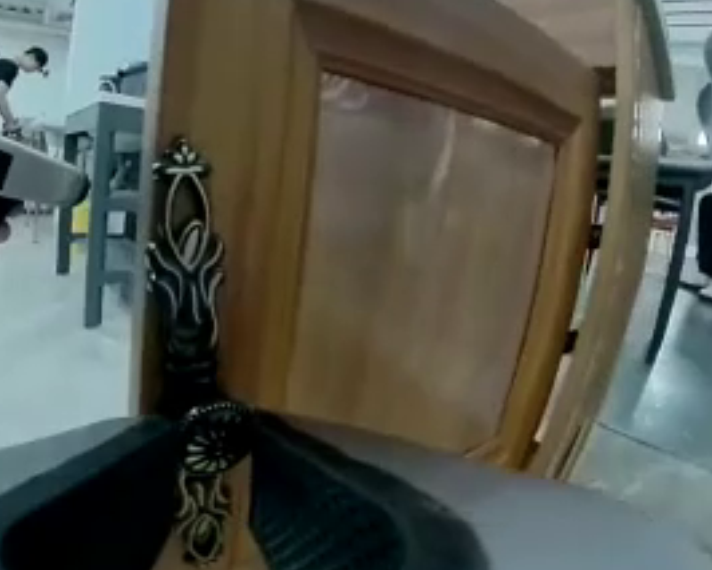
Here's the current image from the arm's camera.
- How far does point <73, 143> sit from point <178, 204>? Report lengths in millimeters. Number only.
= 1868
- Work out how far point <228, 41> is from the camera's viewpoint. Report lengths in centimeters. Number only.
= 9.3
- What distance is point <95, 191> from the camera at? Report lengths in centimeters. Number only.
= 103.4
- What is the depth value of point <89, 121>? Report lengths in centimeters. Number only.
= 105.9
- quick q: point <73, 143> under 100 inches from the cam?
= Yes
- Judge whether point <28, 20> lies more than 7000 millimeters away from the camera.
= No
